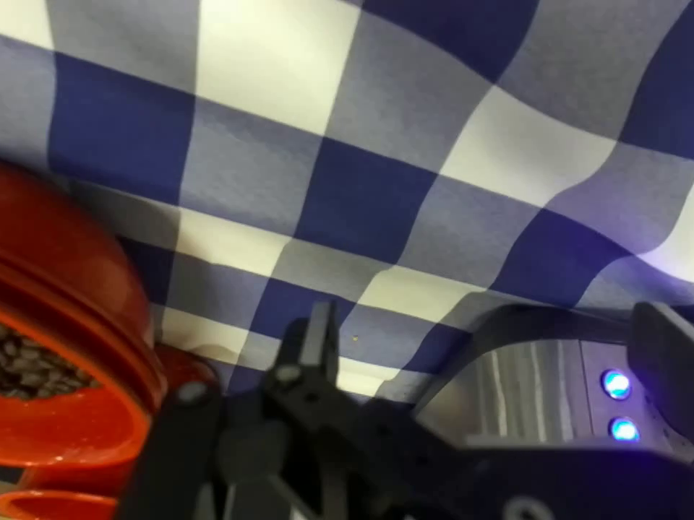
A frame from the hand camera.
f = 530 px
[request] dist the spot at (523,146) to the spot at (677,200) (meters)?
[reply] about 0.057 m
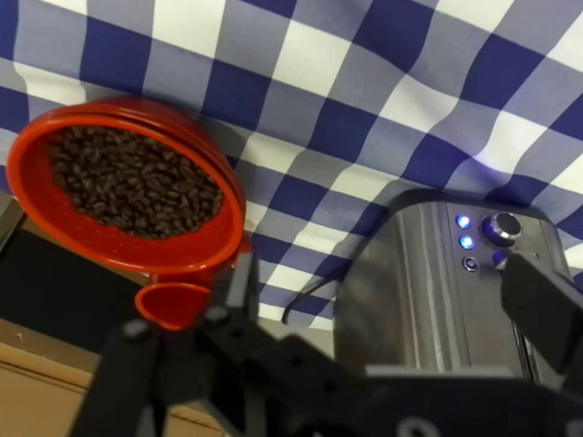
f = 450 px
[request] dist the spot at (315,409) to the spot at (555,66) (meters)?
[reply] about 0.290 m
